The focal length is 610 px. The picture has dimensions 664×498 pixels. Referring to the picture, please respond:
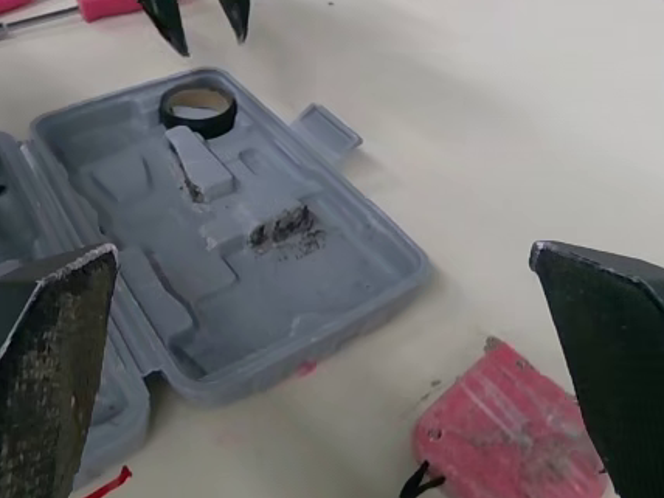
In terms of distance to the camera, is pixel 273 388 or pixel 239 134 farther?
pixel 239 134

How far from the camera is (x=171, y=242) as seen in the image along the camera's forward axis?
273 mm

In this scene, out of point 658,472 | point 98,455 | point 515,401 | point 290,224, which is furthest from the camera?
point 290,224

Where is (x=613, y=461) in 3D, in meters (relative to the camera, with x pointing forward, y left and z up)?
(0.086, -0.037, -0.028)

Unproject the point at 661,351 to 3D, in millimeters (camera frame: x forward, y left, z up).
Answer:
(74, -38, -12)

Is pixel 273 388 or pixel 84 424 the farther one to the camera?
pixel 273 388

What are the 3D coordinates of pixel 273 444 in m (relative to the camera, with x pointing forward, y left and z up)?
(0.219, 0.021, -0.069)

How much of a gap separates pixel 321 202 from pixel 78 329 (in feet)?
0.731

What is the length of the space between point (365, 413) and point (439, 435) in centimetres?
2.8

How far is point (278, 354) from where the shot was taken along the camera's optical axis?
227 millimetres

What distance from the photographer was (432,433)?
0.720ft

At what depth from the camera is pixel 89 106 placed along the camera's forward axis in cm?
31.9

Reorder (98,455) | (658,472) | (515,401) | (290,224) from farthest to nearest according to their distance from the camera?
(290,224) → (515,401) → (98,455) → (658,472)

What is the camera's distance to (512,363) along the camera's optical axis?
0.242 meters

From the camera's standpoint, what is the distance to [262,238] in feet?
0.919

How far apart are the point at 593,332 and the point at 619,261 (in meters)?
0.011

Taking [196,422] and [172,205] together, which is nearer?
[196,422]

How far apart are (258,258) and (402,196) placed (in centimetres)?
9.0

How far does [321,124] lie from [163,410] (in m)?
0.174

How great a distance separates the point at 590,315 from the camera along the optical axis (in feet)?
0.295

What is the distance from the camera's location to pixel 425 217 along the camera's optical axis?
309 mm

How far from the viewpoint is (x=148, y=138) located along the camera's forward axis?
0.326 meters

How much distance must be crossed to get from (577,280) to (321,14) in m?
0.417
